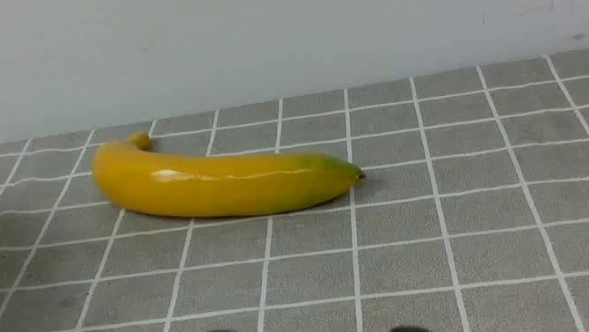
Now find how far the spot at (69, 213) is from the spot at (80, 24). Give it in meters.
0.138 metres
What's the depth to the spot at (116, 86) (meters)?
0.581 metres
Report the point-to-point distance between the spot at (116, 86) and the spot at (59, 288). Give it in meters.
0.188 metres
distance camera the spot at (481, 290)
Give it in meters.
0.380 metres
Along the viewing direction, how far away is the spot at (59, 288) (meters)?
0.441 metres
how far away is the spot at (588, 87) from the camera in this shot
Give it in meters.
0.515 metres
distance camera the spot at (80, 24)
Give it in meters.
0.553 metres
